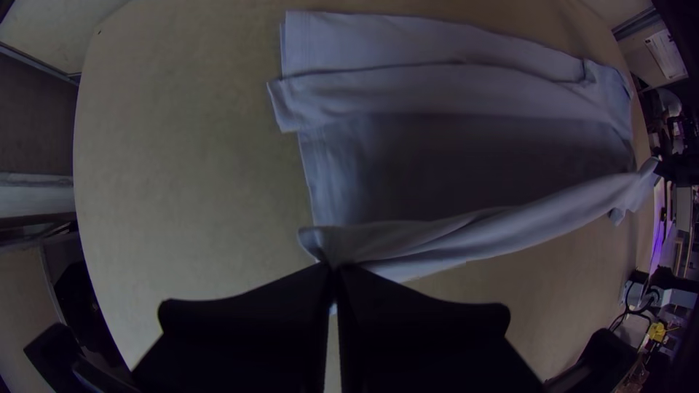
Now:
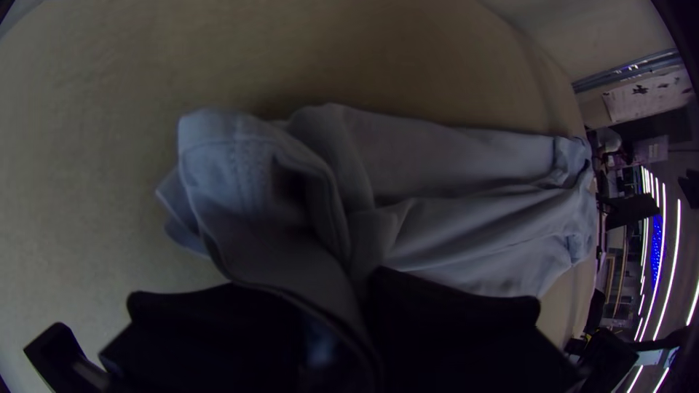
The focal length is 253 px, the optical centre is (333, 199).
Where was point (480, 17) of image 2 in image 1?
out of view
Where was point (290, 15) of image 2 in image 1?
out of view
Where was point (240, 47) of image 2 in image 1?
[376, 0]
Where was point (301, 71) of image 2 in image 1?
[408, 11]
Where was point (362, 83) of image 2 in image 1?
[439, 16]
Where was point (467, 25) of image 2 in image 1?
out of view
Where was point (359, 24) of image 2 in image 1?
out of view
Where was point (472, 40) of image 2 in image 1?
out of view
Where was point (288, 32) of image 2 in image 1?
out of view
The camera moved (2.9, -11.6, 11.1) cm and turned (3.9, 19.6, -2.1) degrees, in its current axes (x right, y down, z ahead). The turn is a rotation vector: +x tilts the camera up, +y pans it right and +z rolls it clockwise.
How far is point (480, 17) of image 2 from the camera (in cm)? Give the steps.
Same point in image 1: out of view, so can't triangulate
Estimated depth ≈ 21.7 cm
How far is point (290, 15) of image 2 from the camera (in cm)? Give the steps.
Same point in image 1: out of view, so can't triangulate
Estimated depth ≈ 12.1 cm
